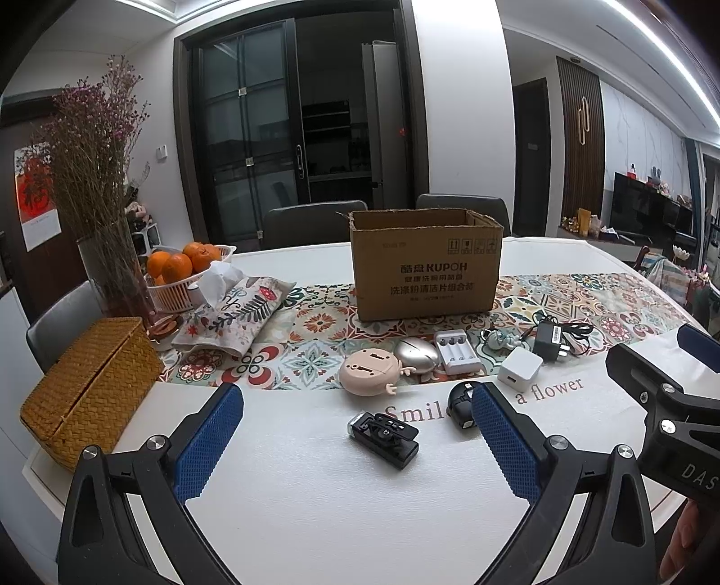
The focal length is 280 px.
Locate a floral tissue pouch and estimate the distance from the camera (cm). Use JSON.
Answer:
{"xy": [234, 315], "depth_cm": 38.4}

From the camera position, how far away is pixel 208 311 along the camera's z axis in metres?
0.386

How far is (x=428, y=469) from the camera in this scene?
0.729ft

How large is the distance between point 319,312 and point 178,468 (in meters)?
0.426

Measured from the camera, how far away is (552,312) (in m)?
0.414

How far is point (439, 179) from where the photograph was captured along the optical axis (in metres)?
1.452

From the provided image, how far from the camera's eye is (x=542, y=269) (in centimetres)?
57.6

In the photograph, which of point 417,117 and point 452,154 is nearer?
point 417,117

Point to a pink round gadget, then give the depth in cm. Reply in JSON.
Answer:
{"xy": [370, 372], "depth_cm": 29.5}

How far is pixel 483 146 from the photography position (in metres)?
1.328

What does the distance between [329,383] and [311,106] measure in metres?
1.809

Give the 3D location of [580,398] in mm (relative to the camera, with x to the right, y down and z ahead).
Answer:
(284, 117, 252)

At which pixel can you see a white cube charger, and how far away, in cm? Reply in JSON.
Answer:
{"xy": [520, 375], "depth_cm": 27.9}

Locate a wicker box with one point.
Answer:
[88,392]

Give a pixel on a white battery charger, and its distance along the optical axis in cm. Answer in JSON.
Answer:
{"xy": [458, 352], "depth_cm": 34.9}

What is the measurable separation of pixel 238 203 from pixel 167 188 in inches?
21.64

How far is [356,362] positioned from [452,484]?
0.173 meters

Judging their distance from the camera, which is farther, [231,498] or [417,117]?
[417,117]

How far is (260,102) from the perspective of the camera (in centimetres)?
128.9

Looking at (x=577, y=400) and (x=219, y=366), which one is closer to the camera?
(x=577, y=400)

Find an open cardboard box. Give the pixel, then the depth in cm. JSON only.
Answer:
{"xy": [428, 265], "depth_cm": 38.2}

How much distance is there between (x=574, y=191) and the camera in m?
2.038

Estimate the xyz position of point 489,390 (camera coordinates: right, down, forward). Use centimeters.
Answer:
(5.1, 3.3, 9.5)
